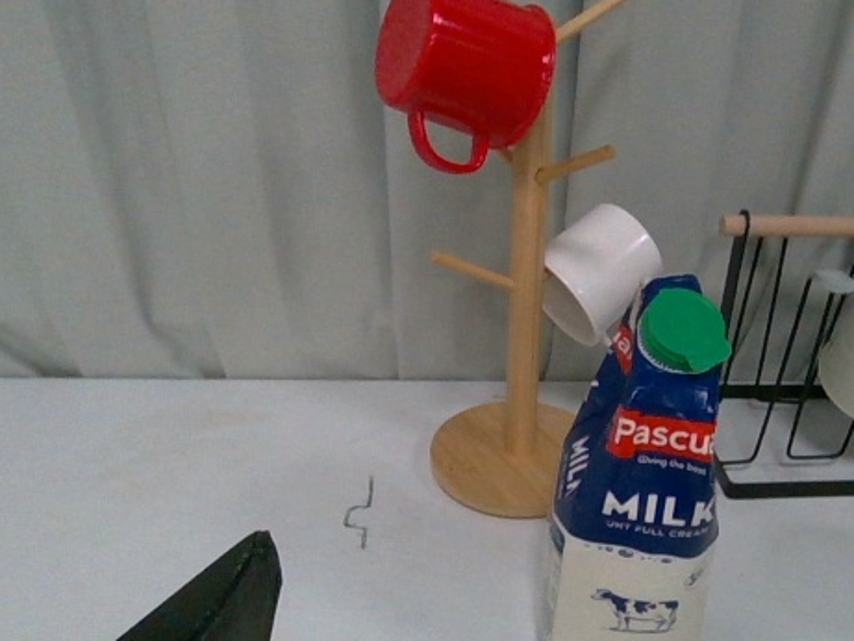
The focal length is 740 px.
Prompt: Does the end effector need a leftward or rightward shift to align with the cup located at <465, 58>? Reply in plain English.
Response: Compared with the jaws, the cup located at <465, 58> is off to the left.

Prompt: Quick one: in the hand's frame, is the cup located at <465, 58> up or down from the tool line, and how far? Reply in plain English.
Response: In the gripper frame, the vertical correction needed to align with the cup located at <465, 58> is 3.0 cm up.

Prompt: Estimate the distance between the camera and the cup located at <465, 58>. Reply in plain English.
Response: From where the picture was taken, the cup located at <465, 58> is about 34.7 cm away.

